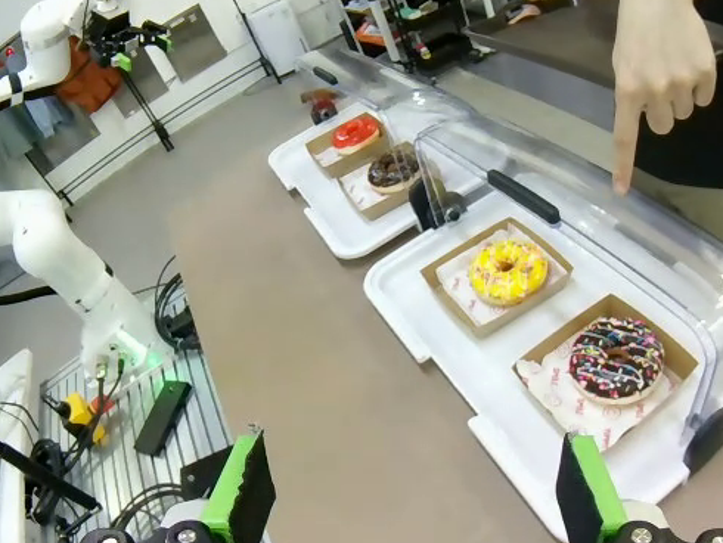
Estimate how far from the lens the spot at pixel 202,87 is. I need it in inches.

160.2

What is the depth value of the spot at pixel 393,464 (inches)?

20.8

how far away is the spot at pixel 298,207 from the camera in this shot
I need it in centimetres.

94.2

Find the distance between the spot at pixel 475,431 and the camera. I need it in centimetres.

49.1

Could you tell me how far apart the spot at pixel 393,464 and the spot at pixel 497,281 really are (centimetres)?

24.0

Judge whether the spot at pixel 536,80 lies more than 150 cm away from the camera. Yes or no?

yes

